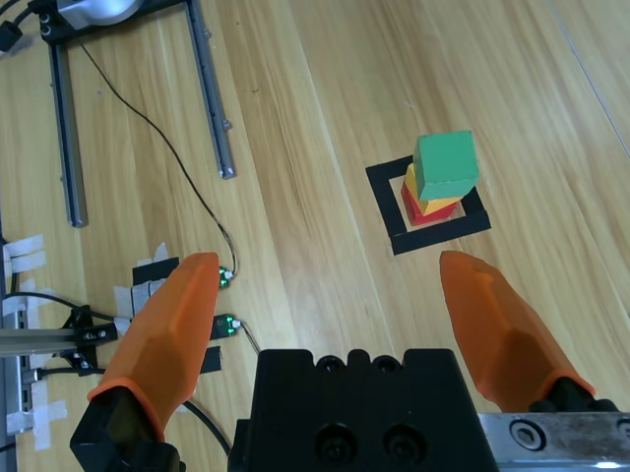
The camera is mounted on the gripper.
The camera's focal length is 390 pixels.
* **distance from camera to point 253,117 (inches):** 18
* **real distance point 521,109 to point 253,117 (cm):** 30
